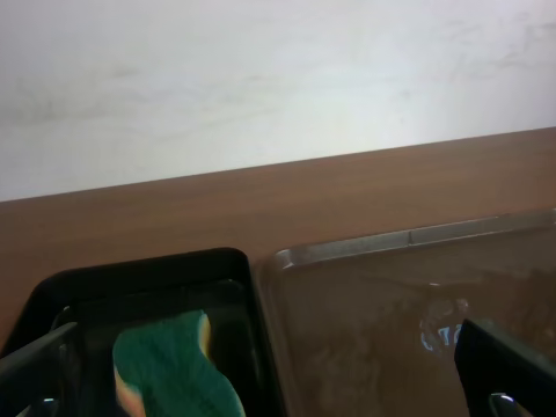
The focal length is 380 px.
Operator: I'm trying to tell which is farther from the camera, the spot at pixel [297, 71] or the spot at pixel [160, 394]. Use a full sentence.
Robot: In this photo, of the spot at pixel [297, 71] and the spot at pixel [160, 394], the more distant one is the spot at pixel [297, 71].
Operator: I'm trying to tell which is farther from the camera, the sponge at [163, 371] or the spot at pixel [256, 275]. Use a full sentence.
Robot: In this photo, of the sponge at [163, 371] and the spot at pixel [256, 275], the more distant one is the spot at pixel [256, 275].
Operator: I'm trying to tell which is farther from the camera, the spot at pixel [451, 396] or the spot at pixel [220, 324]. Use a full sentence.
Robot: In this photo, of the spot at pixel [451, 396] and the spot at pixel [220, 324], the more distant one is the spot at pixel [220, 324].
